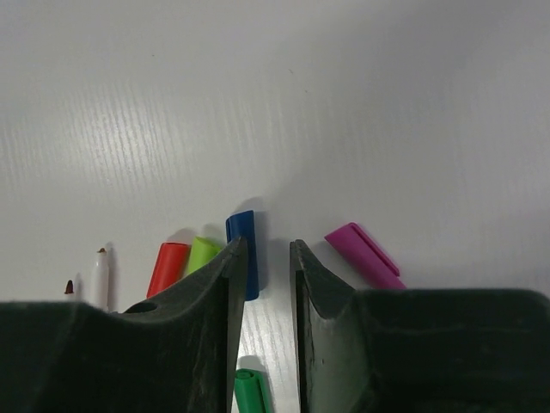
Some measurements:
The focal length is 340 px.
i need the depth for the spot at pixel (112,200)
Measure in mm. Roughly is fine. Around 173mm
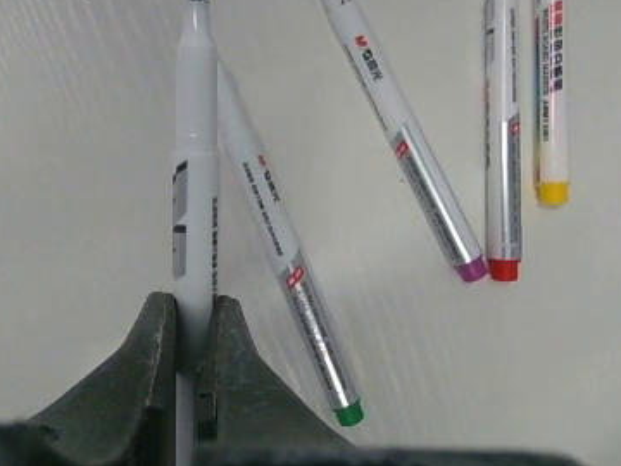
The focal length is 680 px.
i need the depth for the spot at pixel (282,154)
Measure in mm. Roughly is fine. Around 213mm
